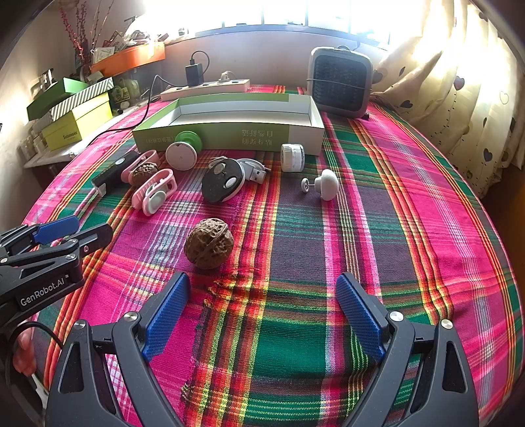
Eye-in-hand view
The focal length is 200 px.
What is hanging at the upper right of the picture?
A cream patterned curtain

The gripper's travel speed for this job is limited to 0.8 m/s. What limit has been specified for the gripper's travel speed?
The gripper's travel speed is limited to 0.8 m/s.

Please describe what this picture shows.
Black gripper fingers with blue parts extend over a table with a bright plaid cloth, on which lie several small objects, a green and white box and a grey appliance.

So which is further, the small grey fan heater at (341, 82) or the power strip at (205, 88)? Tell me briefly.
The power strip, I'd say.

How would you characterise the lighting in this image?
Bright daylight from behind

